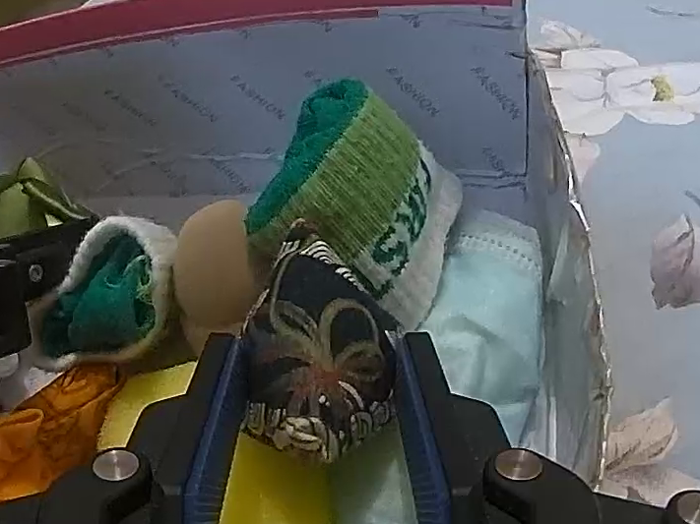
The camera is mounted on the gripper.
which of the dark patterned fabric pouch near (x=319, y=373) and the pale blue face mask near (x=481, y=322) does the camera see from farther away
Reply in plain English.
My answer is the pale blue face mask.
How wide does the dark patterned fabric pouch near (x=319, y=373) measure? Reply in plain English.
It's about 2.8 cm across.
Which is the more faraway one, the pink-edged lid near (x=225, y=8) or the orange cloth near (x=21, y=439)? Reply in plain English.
the pink-edged lid
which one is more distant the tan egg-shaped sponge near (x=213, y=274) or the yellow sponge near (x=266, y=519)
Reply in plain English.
Farther: the tan egg-shaped sponge
